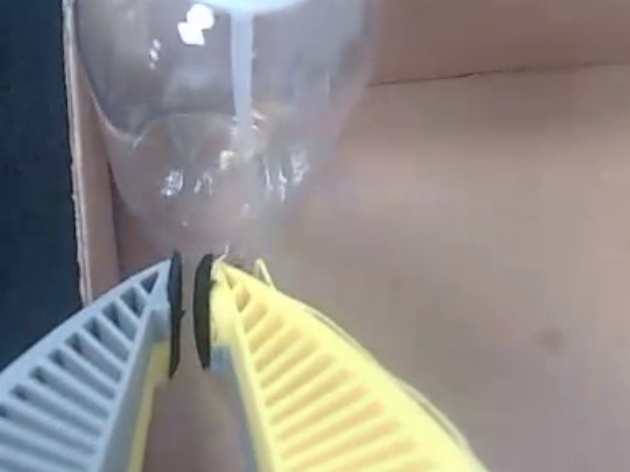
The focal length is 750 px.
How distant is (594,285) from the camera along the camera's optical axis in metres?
0.201

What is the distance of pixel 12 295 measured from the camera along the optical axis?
6.93 inches

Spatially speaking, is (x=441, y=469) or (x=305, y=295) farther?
(x=305, y=295)

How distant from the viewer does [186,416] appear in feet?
0.583

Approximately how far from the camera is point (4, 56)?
0.190 meters

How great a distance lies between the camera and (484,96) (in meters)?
0.210

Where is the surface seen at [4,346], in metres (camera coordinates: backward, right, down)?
(-0.173, -0.073, 0.026)

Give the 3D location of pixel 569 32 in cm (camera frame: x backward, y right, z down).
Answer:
(-19.3, 6.5, -5.2)

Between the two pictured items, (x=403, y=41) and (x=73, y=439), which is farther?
(x=403, y=41)

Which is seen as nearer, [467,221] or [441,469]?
[441,469]

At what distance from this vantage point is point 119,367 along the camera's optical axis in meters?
0.102

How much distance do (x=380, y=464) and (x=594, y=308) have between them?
0.422 ft

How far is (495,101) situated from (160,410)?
4.79 inches

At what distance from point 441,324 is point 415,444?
10.5 cm

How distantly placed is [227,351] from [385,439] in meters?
0.031

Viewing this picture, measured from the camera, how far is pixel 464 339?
19.3 cm

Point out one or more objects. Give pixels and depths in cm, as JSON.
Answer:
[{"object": "cardboard box", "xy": [530, 10], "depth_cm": 17.7}]

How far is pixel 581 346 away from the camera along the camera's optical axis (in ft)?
0.646
